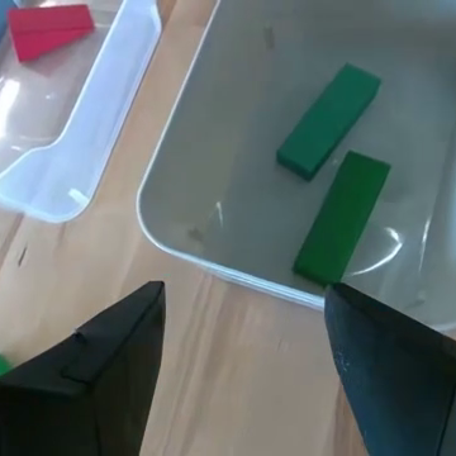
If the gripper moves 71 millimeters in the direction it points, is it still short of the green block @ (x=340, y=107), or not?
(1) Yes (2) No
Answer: (1)
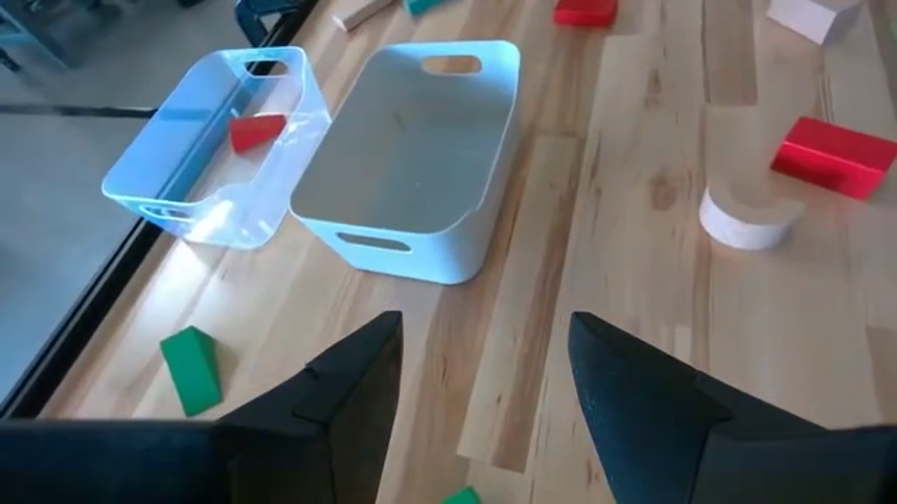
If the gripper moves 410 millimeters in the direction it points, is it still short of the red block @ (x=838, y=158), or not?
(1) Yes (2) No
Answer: (2)
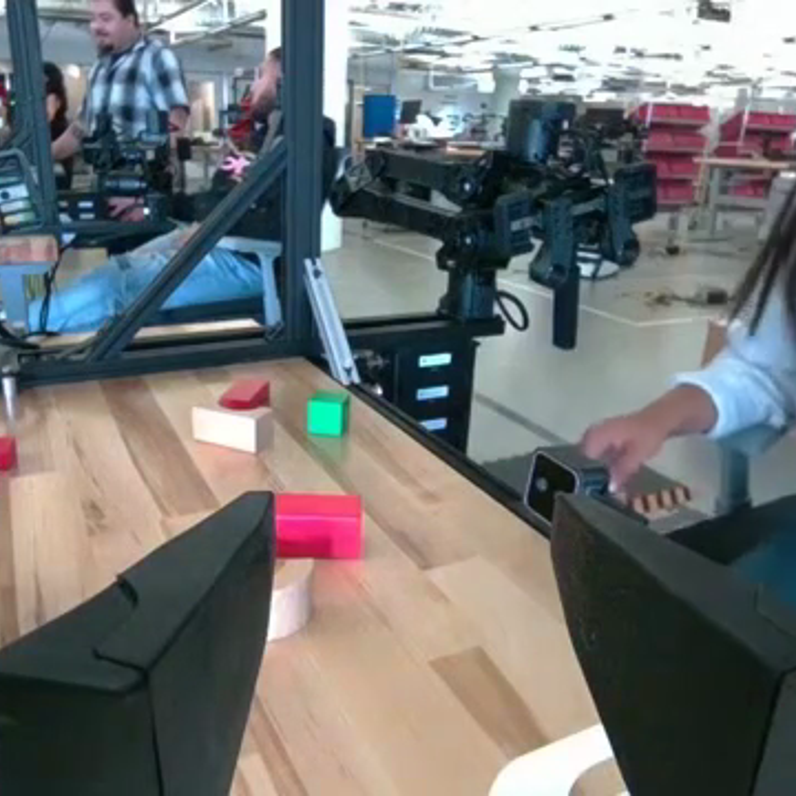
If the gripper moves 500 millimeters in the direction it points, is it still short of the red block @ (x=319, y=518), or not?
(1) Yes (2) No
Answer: (2)
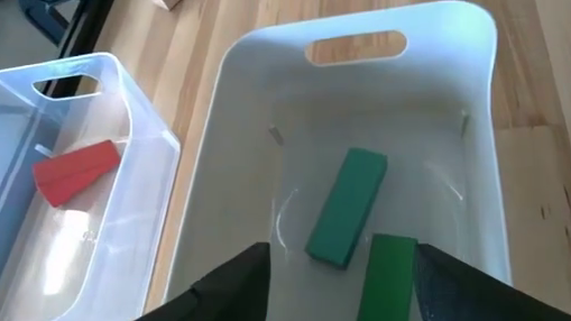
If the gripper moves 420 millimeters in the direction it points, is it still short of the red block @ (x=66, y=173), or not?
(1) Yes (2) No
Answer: (2)
